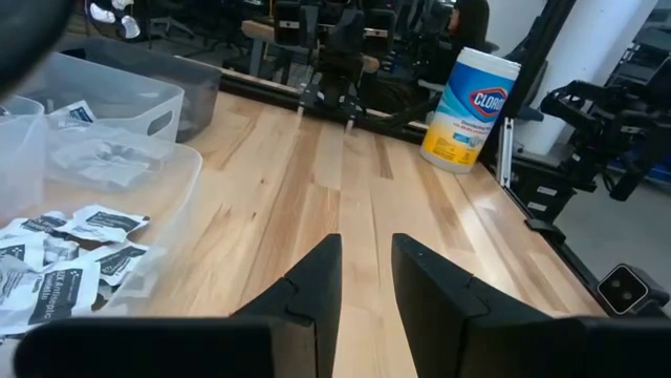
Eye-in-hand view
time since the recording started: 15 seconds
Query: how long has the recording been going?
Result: 15 seconds
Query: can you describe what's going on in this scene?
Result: a dark two-fingered gripper is reaching over a light wooden tabletop that's mostly empty in the middle. there are plastic bins on the left, one with small white packets in it, and a clorox wipes container toward the back right. behind the table there's some dark equipment and a person partly in view.
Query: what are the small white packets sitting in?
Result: a clear plastic bin
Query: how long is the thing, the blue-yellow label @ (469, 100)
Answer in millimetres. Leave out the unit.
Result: 162
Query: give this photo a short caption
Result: robot gripper over a wooden workbench
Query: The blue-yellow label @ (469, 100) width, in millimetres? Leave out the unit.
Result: 102
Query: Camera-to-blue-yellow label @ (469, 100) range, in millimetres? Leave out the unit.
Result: 590
